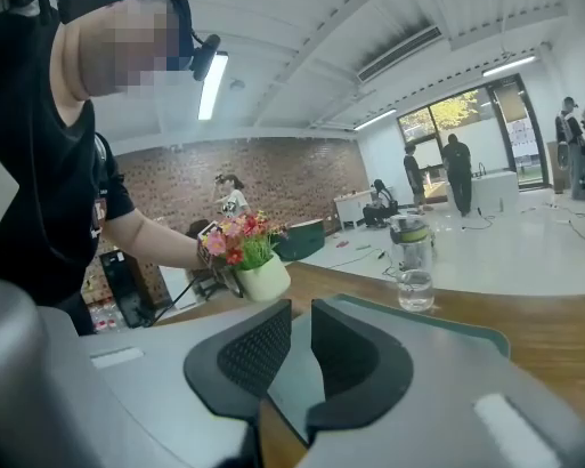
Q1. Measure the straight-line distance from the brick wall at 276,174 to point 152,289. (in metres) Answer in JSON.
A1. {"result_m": 3.03}

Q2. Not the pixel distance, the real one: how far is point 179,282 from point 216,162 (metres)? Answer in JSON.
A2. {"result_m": 2.02}

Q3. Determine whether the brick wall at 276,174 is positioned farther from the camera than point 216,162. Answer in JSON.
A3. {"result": true}

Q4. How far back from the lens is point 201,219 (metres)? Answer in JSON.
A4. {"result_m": 2.66}

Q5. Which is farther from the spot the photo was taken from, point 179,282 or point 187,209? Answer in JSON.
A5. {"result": "point 187,209"}

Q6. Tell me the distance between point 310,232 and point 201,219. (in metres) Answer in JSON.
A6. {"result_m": 1.92}

